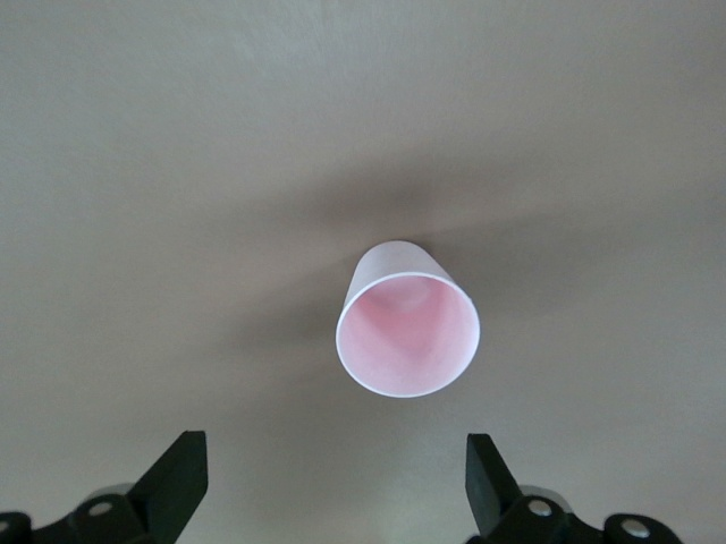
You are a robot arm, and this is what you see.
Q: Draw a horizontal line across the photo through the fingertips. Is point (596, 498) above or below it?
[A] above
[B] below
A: B
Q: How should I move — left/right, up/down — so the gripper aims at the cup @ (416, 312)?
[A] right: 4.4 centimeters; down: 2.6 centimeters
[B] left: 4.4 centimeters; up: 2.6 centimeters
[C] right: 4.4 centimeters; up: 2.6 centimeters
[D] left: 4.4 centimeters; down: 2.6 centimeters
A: C
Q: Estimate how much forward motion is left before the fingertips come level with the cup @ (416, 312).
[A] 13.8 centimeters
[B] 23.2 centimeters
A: A
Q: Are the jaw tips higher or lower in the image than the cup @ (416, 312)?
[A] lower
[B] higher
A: A
